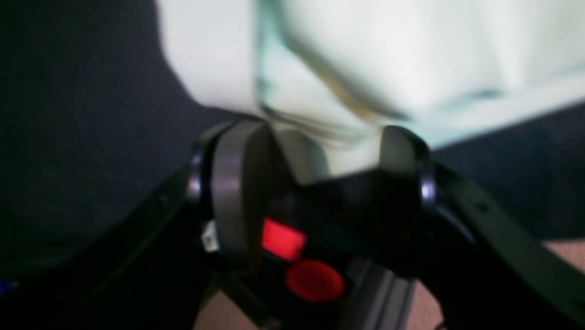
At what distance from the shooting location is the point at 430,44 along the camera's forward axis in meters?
0.099

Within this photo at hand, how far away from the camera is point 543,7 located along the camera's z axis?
0.319 ft

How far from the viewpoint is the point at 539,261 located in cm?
5.9

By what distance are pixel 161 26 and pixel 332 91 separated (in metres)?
0.087

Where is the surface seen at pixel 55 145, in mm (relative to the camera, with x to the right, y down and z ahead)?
(-144, -11, 226)

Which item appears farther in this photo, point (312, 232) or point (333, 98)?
point (312, 232)

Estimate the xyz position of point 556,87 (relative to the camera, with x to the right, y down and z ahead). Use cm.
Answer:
(8.1, -2.4, 10.2)

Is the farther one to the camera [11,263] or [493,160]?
[11,263]

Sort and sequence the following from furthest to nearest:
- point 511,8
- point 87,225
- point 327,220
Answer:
point 87,225 → point 327,220 → point 511,8

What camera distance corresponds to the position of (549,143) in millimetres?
108

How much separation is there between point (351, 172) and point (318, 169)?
0.014 m

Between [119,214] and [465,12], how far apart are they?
0.694 feet

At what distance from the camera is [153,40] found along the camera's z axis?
0.544ft

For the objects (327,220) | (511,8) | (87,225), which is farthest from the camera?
(87,225)

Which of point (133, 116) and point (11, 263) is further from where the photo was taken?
point (11, 263)

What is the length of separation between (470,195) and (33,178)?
275mm

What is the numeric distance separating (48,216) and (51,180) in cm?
3.5

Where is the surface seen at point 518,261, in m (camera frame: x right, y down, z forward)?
(0.041, 0.017, 0.060)

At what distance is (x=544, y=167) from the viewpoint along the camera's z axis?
11.1cm

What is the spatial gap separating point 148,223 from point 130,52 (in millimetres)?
126

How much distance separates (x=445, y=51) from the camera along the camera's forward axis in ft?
0.325

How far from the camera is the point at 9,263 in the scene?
31.4cm

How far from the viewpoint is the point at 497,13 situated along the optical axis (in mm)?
103
